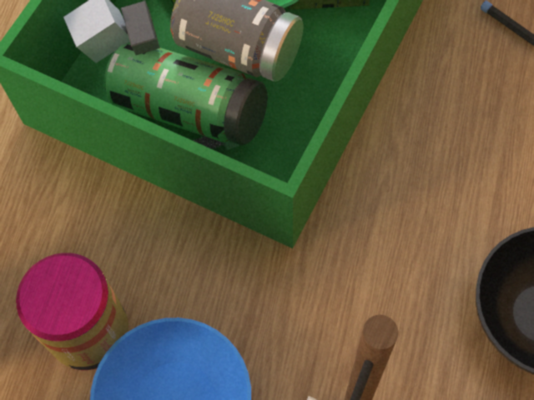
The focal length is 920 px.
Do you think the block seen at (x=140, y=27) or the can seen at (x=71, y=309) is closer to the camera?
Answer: Pretty sure it's the can.
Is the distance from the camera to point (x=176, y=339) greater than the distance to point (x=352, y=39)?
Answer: no
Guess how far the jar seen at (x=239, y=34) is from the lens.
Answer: It's roughly 79.1 centimetres from the lens.
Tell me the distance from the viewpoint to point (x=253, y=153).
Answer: Depth: 90.0 centimetres.
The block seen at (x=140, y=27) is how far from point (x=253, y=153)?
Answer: approx 16.2 centimetres
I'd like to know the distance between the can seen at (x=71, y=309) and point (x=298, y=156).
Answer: 28.1 centimetres
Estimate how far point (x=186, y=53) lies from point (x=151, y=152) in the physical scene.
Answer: Just about 16.9 centimetres.
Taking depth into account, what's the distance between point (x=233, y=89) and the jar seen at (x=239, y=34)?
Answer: roughly 5.6 centimetres
